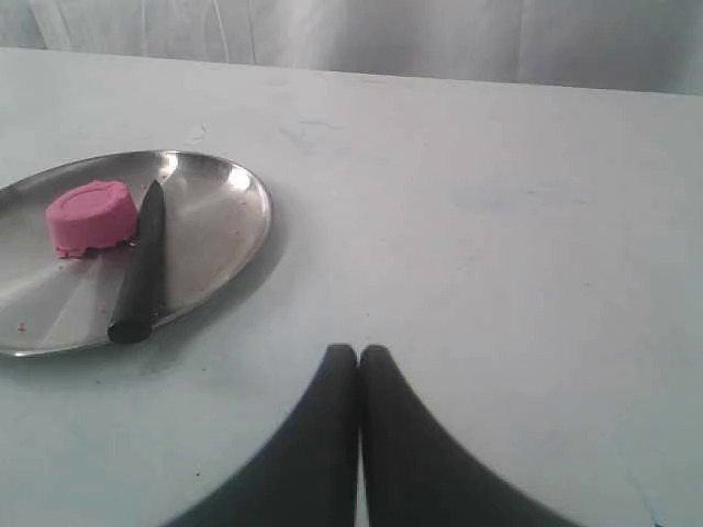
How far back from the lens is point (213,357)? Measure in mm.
About 324 mm
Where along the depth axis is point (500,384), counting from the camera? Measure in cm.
About 29.9 cm
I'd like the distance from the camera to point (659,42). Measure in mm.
About 630 mm
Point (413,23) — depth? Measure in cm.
About 70.2 cm
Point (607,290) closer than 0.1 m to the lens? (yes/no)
No
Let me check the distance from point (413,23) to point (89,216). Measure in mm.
About 486 mm
